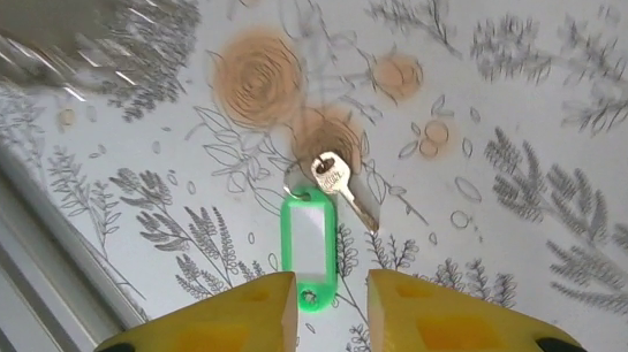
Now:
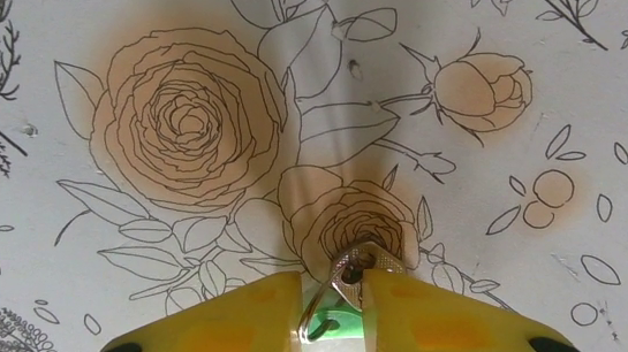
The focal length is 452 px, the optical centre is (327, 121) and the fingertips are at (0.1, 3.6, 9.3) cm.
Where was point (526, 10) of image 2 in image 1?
[418, 35]
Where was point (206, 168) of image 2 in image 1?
[260, 105]
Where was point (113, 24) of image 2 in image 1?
[233, 35]
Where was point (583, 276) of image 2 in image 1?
[457, 192]
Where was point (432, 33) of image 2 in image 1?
[372, 44]
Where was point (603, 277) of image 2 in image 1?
[470, 194]
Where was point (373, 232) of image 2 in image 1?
[337, 149]
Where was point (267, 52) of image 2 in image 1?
[296, 50]
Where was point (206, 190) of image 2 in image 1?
[258, 117]
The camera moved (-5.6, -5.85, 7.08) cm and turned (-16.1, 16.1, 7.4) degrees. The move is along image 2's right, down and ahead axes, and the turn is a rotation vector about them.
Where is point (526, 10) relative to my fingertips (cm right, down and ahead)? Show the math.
In image 1: (418, 35)
Lens distortion: small
Corrected for the turn = (418, 35) rotated by (16.1, -16.1, -7.4) degrees = (270, -110)
Parallax in x = 270 - 526 = -256 px
Pixels from centre = 270 - 327 = -57 px
Depth = (focal length · move right - pixels from centre · move ahead) / parallax = (452 · (-5.6) - (-57) · 7.08) / (-256) = (-2531.2 - (-403.56)) / (-256) = -2127.64 / (-256) = 8.3 cm
Right of the camera = (x - centre x) · depth / focal length = (526 - 327) · 8.3 / 452 = 3.7 cm
Down from the camera = (y - centre y) · depth / focal length = (10 - 121) · 8.3 / 452 = -2.0 cm
From the fingertips = (right, down, depth) - fingertips = (3.7, -2.0, 8.3) - (0.1, 3.6, 9.3) = (3.6, -5.6, -1.0) cm
Between the fingers? no
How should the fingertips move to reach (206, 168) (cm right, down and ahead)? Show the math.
In image 1: (260, 105)
Lens distortion: small
Corrected for the turn = (260, 105) rotated by (16.1, -16.1, -7.4) degrees = (102, -16)
Parallax in y = -16 - 168 = -184 px
Pixels from centre = -16 - 121 = -137 px
Depth = (focal length · move down - pixels from centre · move ahead) / parallax = (452 · (-5.85) - (-137) · 7.08) / (-184) = (-2644.2 - (-969.96)) / (-184) = -1674.24 / (-184) = 9.1 cm
Right of the camera = (x - centre x) · depth / focal length = (206 - 327) · 9.1 / 452 = -2.4 cm
Down from the camera = (y - centre y) · depth / focal length = (168 - 121) · 9.1 / 452 = 0.9 cm
From the fingertips = (right, down, depth) - fingertips = (-2.4, 0.9, 9.1) - (0.1, 3.6, 9.3) = (-2.5, -2.7, -0.2) cm
Between the fingers? no
